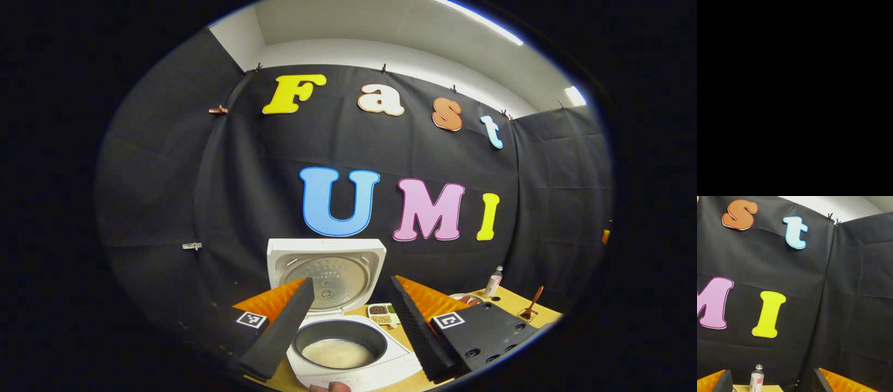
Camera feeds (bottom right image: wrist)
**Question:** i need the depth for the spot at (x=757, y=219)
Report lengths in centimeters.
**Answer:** 92.4 cm

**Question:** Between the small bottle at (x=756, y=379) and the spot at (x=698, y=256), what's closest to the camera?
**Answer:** the small bottle at (x=756, y=379)

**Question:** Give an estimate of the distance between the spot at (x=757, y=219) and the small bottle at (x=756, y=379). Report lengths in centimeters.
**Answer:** 101.3 cm

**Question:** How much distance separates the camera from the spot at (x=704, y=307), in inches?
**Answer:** 30.4 in

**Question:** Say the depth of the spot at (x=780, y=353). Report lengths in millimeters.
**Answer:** 978 mm

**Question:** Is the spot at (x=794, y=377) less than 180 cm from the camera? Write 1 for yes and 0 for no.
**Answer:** 1

